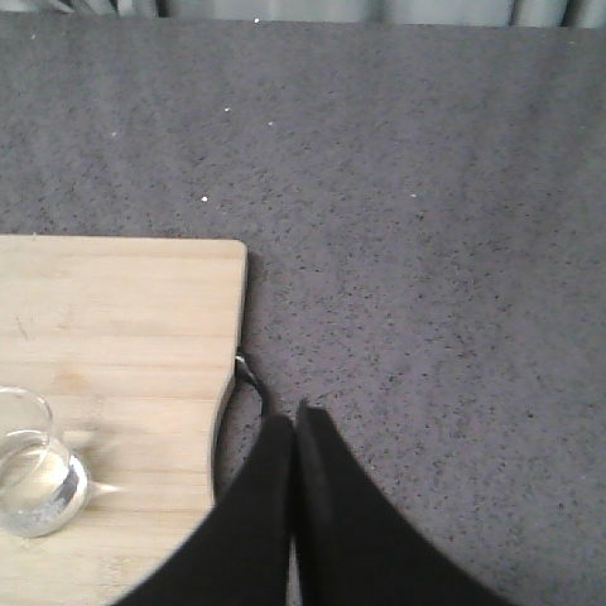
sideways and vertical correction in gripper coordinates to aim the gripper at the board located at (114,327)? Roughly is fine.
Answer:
left by 0.10 meters, down by 0.08 meters
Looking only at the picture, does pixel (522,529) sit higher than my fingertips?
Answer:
no
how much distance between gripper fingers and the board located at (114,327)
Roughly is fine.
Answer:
0.27 meters
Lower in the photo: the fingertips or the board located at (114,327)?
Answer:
the fingertips
